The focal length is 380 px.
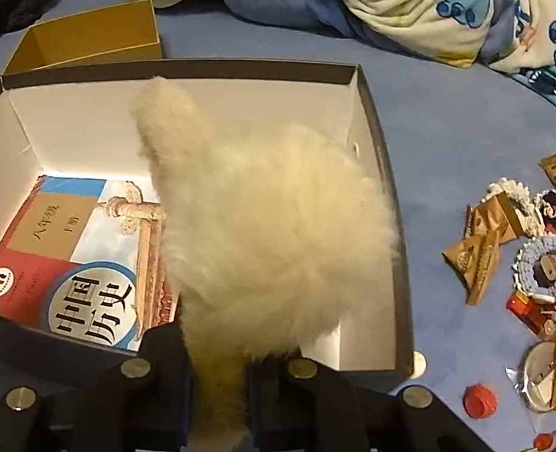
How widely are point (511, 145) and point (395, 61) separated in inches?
8.36

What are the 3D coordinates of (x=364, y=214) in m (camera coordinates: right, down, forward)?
(0.019, -0.002, 0.082)

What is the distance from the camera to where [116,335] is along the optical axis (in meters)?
0.232

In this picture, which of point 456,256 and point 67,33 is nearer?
point 456,256

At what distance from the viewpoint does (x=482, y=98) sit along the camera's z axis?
1.482 feet

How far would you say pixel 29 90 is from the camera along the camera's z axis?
259 mm

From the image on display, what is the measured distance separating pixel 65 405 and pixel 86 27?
1.846 ft

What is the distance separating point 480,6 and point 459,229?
369mm

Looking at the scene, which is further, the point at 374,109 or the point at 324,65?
the point at 324,65

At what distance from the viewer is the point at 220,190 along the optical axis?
79mm

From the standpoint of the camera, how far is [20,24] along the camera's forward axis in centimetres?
59.1

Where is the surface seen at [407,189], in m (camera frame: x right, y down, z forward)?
(0.123, -0.032, 0.337)

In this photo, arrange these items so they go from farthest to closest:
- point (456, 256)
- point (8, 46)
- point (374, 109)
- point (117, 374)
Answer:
point (8, 46) → point (456, 256) → point (374, 109) → point (117, 374)

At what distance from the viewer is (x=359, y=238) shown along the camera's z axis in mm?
80

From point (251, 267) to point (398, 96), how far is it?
0.428 metres

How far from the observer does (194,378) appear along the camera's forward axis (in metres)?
0.084

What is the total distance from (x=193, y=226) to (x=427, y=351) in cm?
22.3

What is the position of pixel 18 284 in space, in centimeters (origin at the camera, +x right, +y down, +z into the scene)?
(-20.5, 5.2, 24.6)

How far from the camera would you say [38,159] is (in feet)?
1.056

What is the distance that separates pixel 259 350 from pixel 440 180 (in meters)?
0.320

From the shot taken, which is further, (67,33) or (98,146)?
(67,33)

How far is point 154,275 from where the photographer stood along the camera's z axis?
0.867 ft

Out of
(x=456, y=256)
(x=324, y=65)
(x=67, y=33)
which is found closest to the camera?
(x=324, y=65)
